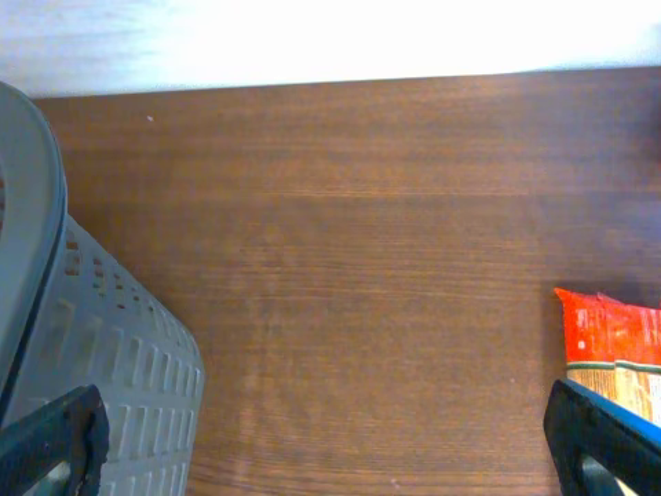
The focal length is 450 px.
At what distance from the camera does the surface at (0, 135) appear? around 16.6 centimetres
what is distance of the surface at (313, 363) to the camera around 39.5 centimetres
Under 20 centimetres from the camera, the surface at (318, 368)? nope
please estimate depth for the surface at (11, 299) around 13.9 centimetres
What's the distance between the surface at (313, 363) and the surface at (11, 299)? around 28.3 centimetres
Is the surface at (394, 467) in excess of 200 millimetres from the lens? yep
